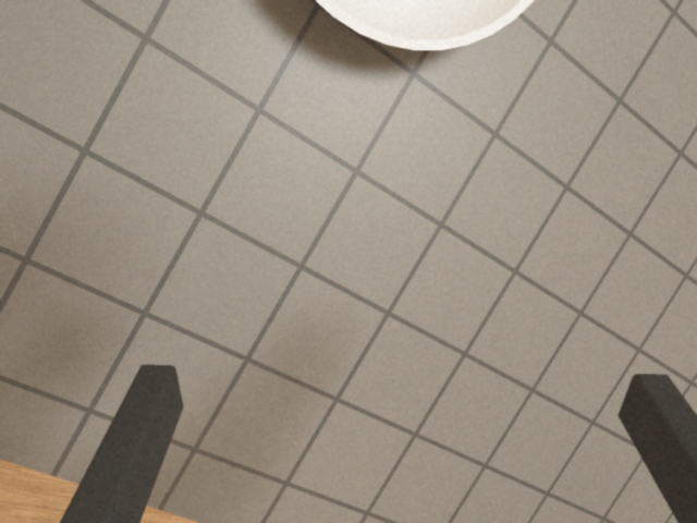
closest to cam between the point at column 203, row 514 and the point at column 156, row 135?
the point at column 156, row 135
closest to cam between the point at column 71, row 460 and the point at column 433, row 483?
the point at column 71, row 460
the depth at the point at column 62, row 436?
19.0 centimeters
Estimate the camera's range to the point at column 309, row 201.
19.5 centimeters
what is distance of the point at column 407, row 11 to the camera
17.8 centimeters
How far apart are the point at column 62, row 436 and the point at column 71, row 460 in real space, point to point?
1.0 centimeters
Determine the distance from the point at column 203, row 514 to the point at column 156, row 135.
14.8 centimeters
